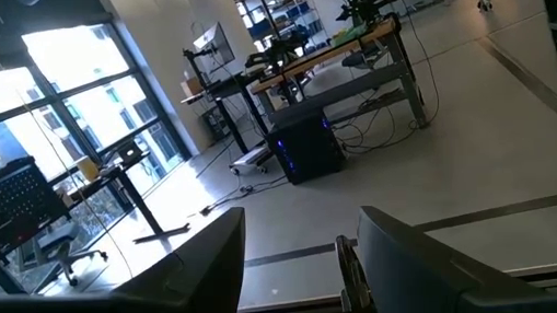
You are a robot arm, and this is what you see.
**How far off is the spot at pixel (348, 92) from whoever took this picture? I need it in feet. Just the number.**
9.3

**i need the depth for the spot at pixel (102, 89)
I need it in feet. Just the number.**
14.2

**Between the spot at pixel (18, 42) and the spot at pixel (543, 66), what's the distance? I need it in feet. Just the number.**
15.9

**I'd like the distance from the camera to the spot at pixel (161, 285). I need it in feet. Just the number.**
0.2

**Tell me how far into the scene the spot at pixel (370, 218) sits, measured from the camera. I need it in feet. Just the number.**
0.3

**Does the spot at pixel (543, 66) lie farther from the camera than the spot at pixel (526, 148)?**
Yes

